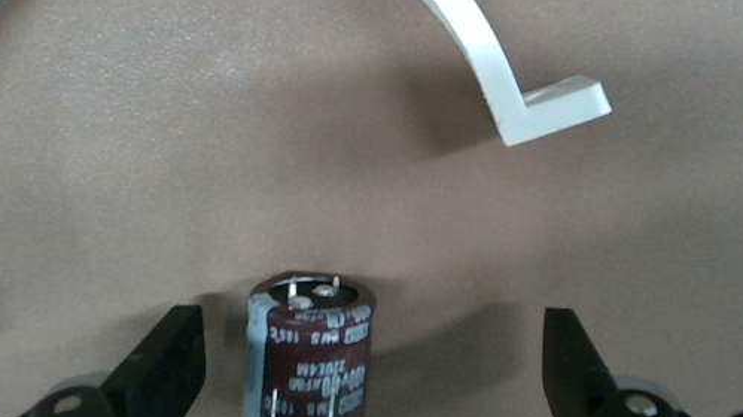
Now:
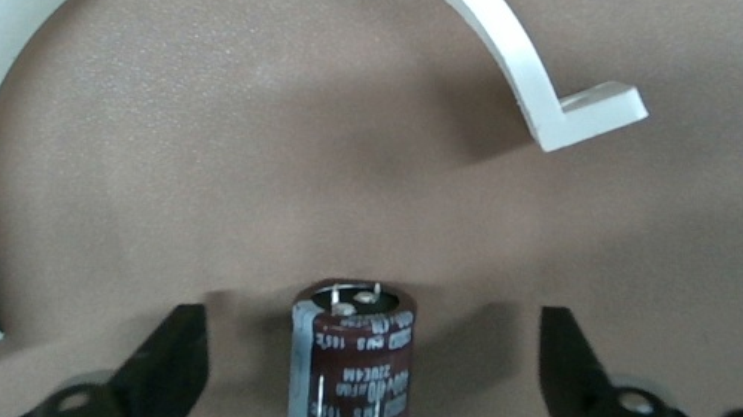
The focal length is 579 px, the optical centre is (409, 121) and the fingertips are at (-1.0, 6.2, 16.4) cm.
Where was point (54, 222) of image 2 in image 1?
[6, 210]
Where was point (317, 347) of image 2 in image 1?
[271, 341]
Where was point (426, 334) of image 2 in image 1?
[389, 329]
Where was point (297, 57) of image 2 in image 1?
[259, 45]
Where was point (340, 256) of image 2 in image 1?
[301, 249]
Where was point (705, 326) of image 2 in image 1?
[668, 324]
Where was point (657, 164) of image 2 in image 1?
[622, 160]
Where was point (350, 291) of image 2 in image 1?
[309, 284]
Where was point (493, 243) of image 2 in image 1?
[457, 237]
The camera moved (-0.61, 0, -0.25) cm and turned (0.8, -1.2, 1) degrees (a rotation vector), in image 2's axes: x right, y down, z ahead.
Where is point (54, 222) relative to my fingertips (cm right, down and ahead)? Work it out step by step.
Match in image 1: (6, 210)
Lens distortion: small
Without the rotation = (6, 210) rotated by (-0.8, 1.2, -1) degrees = (24, 224)
Shift in x = 24 - 54 = -30 px
Pixels from centre = 24 - 409 = -385 px
Depth = (focal length * move right - pixels from centre * move ahead) / shift = (579 * (-0.61) - (-385) * (-0.25)) / (-30) = (-353.19 - 96.25) / (-30) = -449.44 / (-30) = 15.0 cm
Right of the camera = (x - centre x) * depth / focal length = (54 - 409) * 15.0 / 579 = -9.2 cm
Down from the camera = (y - centre y) * depth / focal length = (222 - 121) * 15.0 / 579 = 2.6 cm
Offset = (right, down, depth) - fingertips = (-9.2, 2.6, 15.0) - (-1.0, 6.2, 16.4) = (-8.2, -3.6, -1.4) cm
Between the fingers? no
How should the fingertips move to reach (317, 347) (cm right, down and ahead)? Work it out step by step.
Match in image 1: (271, 341)
Lens distortion: small
Without the rotation = (271, 341) rotated by (-0.8, 1.2, -1) degrees = (287, 352)
Shift in x = 287 - 317 = -30 px
Pixels from centre = 287 - 409 = -122 px
Depth = (focal length * move right - pixels from centre * move ahead) / shift = (579 * (-0.61) - (-122) * (-0.25)) / (-30) = (-353.19 - 30.5) / (-30) = -383.69 / (-30) = 12.8 cm
Right of the camera = (x - centre x) * depth / focal length = (317 - 409) * 12.8 / 579 = -2.0 cm
Down from the camera = (y - centre y) * depth / focal length = (347 - 121) * 12.8 / 579 = 5.0 cm
Offset = (right, down, depth) - fingertips = (-2.0, 5.0, 12.8) - (-1.0, 6.2, 16.4) = (-1.0, -1.2, -3.6) cm
Between the fingers? maybe
